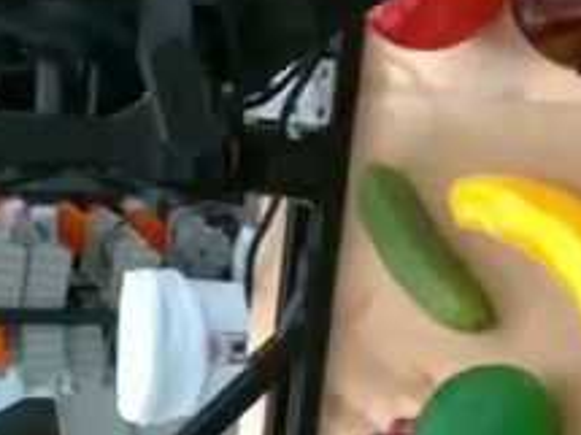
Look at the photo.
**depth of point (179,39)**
about 29.6 centimetres

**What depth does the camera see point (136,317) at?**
about 240.3 centimetres

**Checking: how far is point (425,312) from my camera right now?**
about 52.7 centimetres

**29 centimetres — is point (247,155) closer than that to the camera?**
no

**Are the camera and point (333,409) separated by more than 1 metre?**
no

